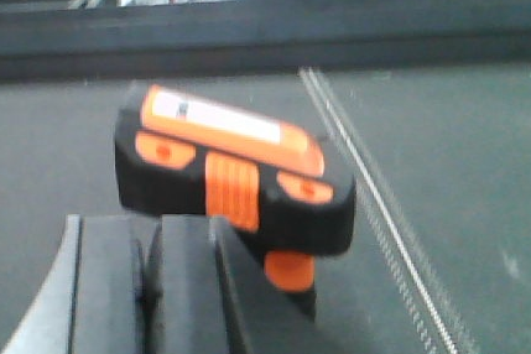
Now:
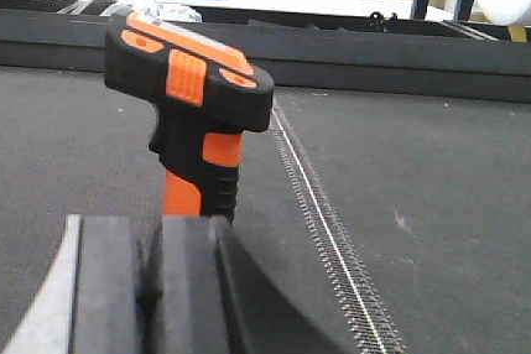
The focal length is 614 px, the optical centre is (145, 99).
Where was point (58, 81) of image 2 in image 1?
[85, 95]
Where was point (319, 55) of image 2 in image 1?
[376, 30]
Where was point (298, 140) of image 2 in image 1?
[367, 150]
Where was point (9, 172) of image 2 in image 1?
[35, 240]
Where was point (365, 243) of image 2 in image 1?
[474, 309]
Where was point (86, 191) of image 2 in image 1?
hidden
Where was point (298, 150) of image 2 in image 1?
[369, 166]
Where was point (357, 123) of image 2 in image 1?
[431, 114]
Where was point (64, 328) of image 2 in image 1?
moved
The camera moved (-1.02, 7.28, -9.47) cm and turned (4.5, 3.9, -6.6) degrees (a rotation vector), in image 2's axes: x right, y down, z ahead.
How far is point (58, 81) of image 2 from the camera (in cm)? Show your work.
In image 1: (85, 95)
Lens distortion: small
Without the rotation = (85, 95) rotated by (-4.5, -3.9, 6.6) degrees = (40, 134)
Disparity in y = 134 - 81 = 53 px
Pixels from centre = 134 - 99 = 35 px
Depth = (focal length · move down - pixels from centre · move ahead) / disparity = (614 · 7.28 - 35 · (-9.47)) / 53 = (4469.92 - (-331.45)) / 53 = 4801.37 / 53 = 90.6 cm
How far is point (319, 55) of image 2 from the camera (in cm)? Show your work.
In image 1: (376, 30)
Lens distortion: small
Without the rotation = (376, 30) rotated by (-4.5, -3.9, 6.6) degrees = (332, 103)
Disparity in y = 103 - 55 = 48 px
Pixels from centre = 103 - 99 = 4 px
Depth = (focal length · move down - pixels from centre · move ahead) / disparity = (614 · 7.28 - 4 · (-9.47)) / 48 = (4469.92 - (-37.88)) / 48 = 4507.8 / 48 = 93.9 cm
